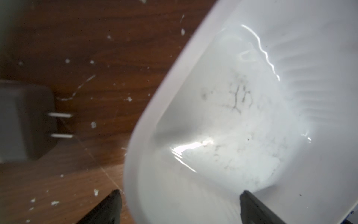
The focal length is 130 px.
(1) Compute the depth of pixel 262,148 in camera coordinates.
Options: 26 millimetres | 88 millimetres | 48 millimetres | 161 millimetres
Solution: 161 millimetres
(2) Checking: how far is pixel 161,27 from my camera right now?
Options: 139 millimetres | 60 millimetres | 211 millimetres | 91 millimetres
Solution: 91 millimetres
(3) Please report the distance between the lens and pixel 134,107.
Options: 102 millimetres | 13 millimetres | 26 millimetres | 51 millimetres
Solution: 102 millimetres
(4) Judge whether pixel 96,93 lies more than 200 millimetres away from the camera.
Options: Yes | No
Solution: No
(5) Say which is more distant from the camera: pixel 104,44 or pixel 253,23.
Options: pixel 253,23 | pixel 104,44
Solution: pixel 253,23
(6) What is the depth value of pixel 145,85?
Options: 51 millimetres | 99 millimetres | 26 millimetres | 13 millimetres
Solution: 99 millimetres
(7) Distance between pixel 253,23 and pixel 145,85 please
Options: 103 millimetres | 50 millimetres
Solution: 103 millimetres
